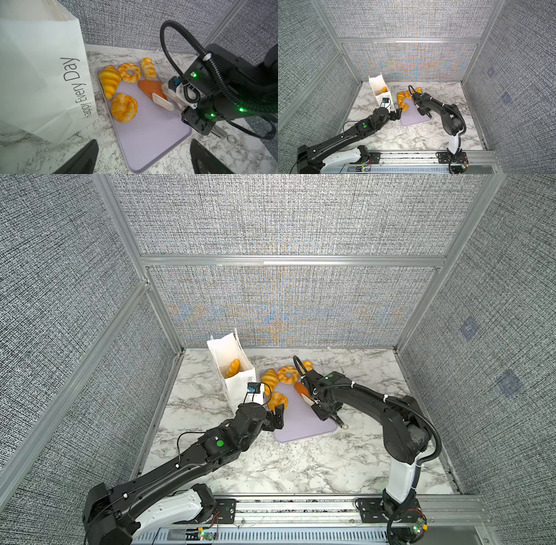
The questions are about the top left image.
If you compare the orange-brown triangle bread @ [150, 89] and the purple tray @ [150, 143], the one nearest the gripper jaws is the purple tray.
